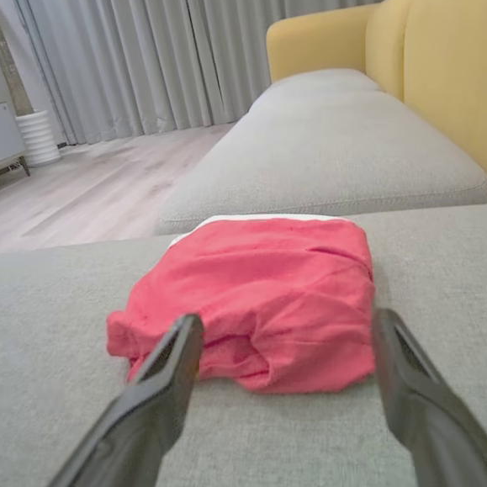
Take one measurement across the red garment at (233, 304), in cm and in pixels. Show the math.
True span ≈ 14.9 cm
Edges: (128, 304), (372, 306)
Span in pixels = √((372 − 128)² + (306 − 304)²) = 244 px
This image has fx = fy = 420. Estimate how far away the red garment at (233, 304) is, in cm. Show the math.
Depth = focal length × true span / span in pixels = 420 × 14.9 / 244 = 25.6 cm
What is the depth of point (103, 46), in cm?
339.5
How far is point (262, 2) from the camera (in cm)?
317.5
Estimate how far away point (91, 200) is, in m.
2.09
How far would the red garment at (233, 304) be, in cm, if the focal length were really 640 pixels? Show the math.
Depth = focal length × true span / span in pixels = 640 × 14.9 / 244 = 39.1 cm
